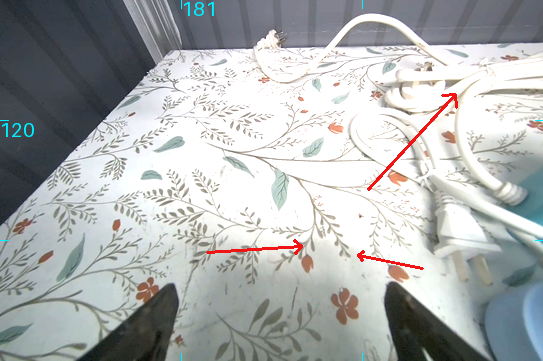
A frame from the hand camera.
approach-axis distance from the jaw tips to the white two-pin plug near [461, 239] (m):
0.032
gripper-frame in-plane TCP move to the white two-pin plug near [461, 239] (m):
right 0.108, then up 0.002
